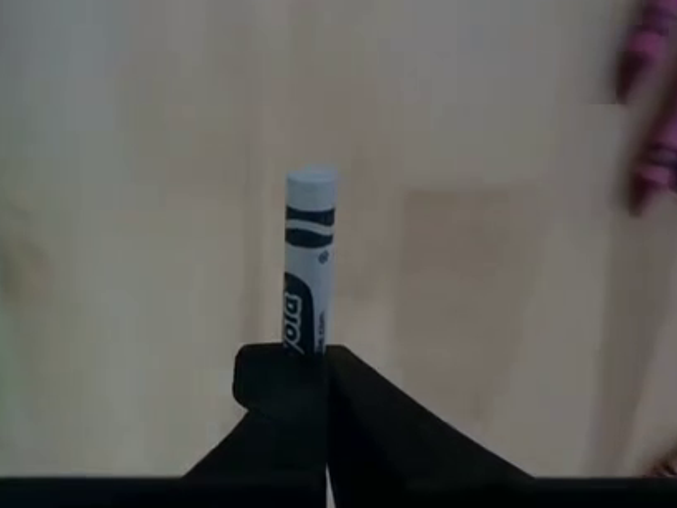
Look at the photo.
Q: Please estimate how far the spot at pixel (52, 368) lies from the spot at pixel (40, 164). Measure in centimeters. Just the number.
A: 7.5
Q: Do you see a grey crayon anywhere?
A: yes
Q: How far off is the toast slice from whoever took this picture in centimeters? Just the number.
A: not in this picture
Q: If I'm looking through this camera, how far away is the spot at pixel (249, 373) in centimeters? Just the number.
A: 9.8
